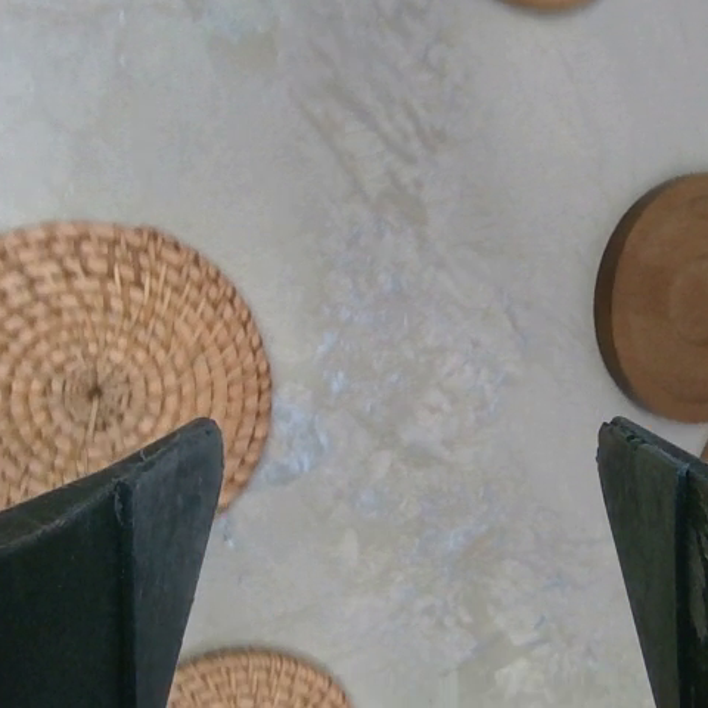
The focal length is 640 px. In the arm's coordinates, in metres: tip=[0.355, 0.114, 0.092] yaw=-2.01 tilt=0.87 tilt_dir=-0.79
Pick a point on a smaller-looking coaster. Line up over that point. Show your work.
Smaller-looking coaster: pixel (236, 677)
Going straight down, the gripper lands at: (323, 388)
Gap right in the picture ≈ -0.033 m
Gap up in the picture ≈ -0.102 m
Picture right, in the arm's axes = (cos(yaw), sin(yaw)) = (cos(-2.01), sin(-2.01)) = (-0.425, -0.905)
Picture up, in the arm's axes = (-sin(yaw), cos(yaw)) = (0.905, -0.425)
Move = gap right × picture right + gap up × picture up = -0.033 × (-0.425, -0.905) + (-0.102) × (0.905, -0.425) = (-0.078, 0.073) m
Goal = tip + move = (0.355, 0.114) + (-0.078, 0.073) = (0.277, 0.187) m
Distance to move = √((-0.078)² + 0.073²) = 0.107 m
Lined up already (within 0.02 m)? 0.107 ≥ 0.02, so no
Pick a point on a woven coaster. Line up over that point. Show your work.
Woven coaster: pixel (75, 338)
Going straight down, the gripper lands at: (323, 388)
Gap right in the picture ≈ -0.077 m
Gap up in the picture ≈ 0.020 m
Picture right, in the arm's axes = (cos(yaw), sin(yaw)) = (cos(-2.01), sin(-2.01)) = (-0.425, -0.905)
Picture up, in the arm's axes = (-sin(yaw), cos(yaw)) = (0.905, -0.425)
Move = gap right × picture right + gap up × picture up = -0.077 × (-0.425, -0.905) + 0.020 × (0.905, -0.425) = (0.051, 0.061) m
Goal = tip + move = (0.355, 0.114) + (0.051, 0.061) = (0.406, 0.175) m
Distance to move = √(0.051² + 0.061²) = 0.080 m
Lined up already (within 0.02 m)? 0.080 ≥ 0.02, so no
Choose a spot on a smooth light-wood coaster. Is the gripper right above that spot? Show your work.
Smooth light-wood coaster: pixel (696, 283)
Going straight down, the gripper lands at: (323, 388)
Gap right in the picture ≈ 0.165 m
Gap up in the picture ≈ 0.038 m
Picture right, in the arm's axes = (cos(yaw), sin(yaw)) = (cos(-2.01), sin(-2.01)) = (-0.425, -0.905)
Picture up, in the arm's axes = (-sin(yaw), cos(yaw)) = (0.905, -0.425)
Move = gap right × picture right + gap up × picture up = 0.165 × (-0.425, -0.905) + 0.038 × (0.905, -0.425) = (-0.036, -0.165) m
Goal = tip + move = (0.355, 0.114) + (-0.036, -0.165) = (0.319, -0.051) m
Distance to move = √((-0.036)² + (-0.165)²) = 0.169 m
Lined up (within 0.02 m)? 0.169 ≥ 0.02, so no
